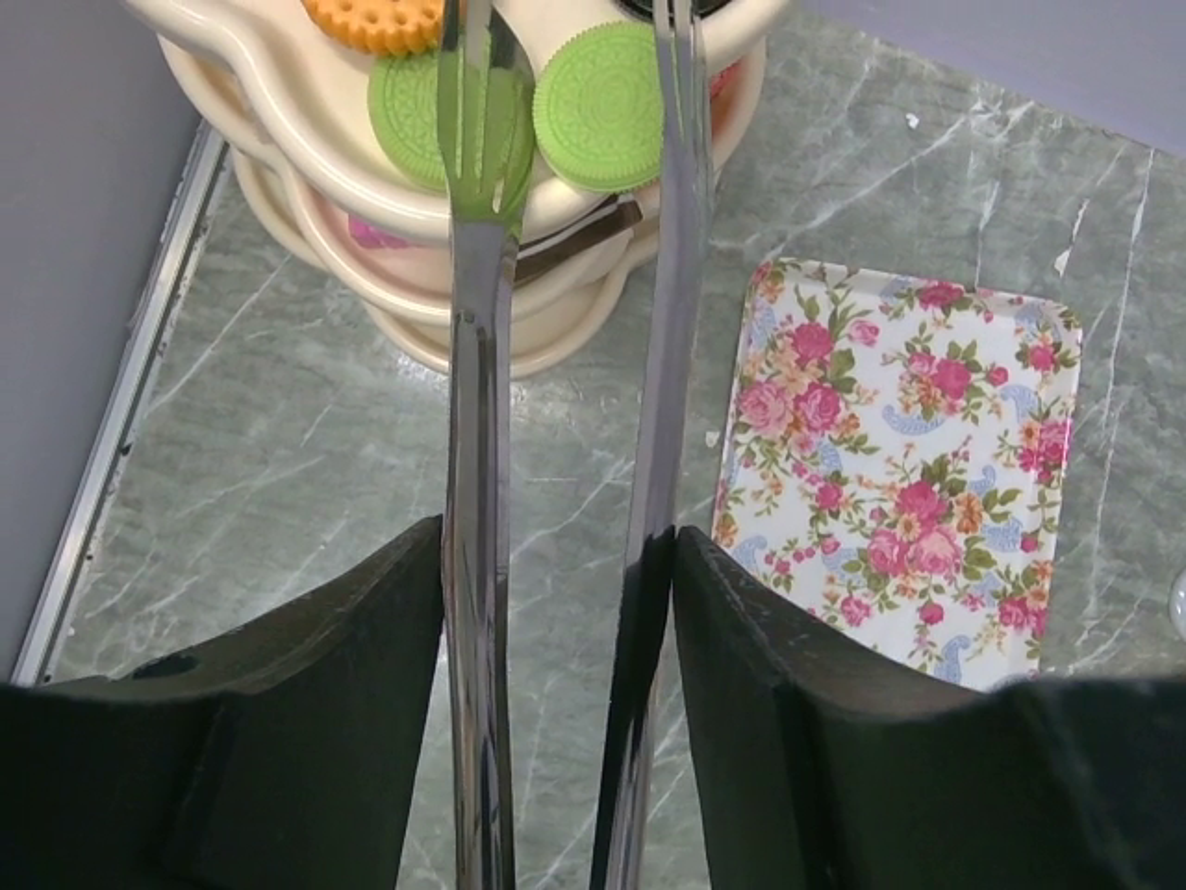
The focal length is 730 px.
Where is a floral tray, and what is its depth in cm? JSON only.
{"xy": [899, 434], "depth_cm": 44.9}
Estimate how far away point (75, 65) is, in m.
0.347
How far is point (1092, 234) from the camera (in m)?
0.459
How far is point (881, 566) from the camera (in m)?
0.449
